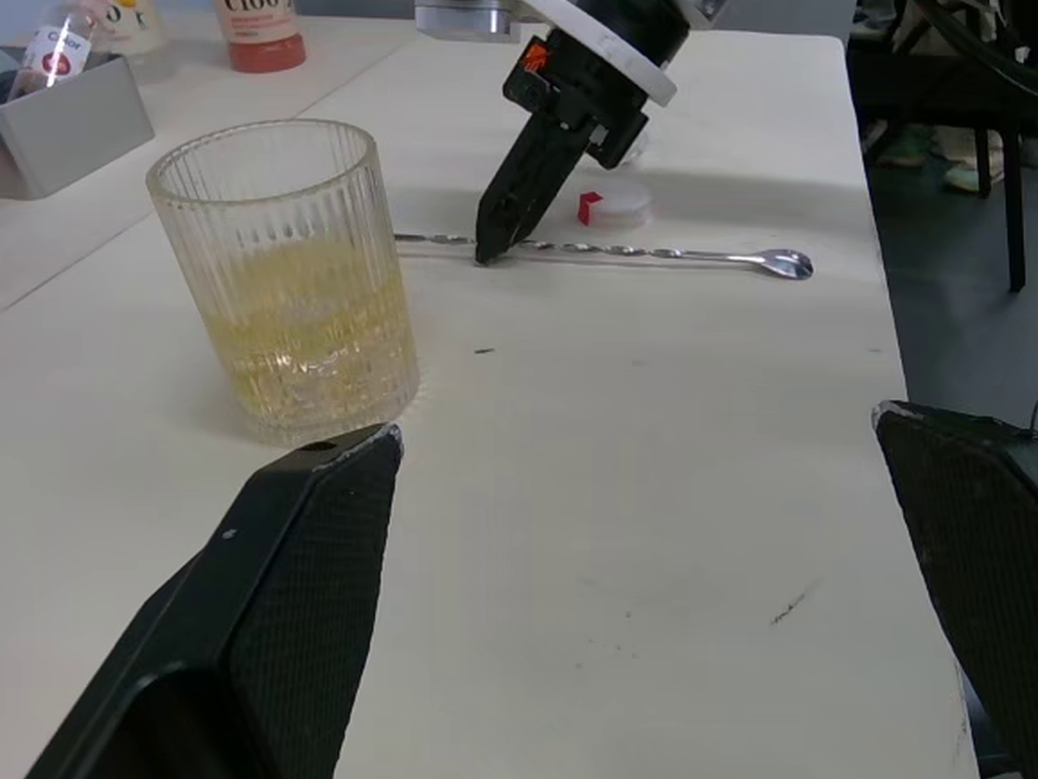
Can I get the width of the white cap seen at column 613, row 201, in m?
I'd put it at 0.04 metres.
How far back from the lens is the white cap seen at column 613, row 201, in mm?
Looks like 383 millimetres.
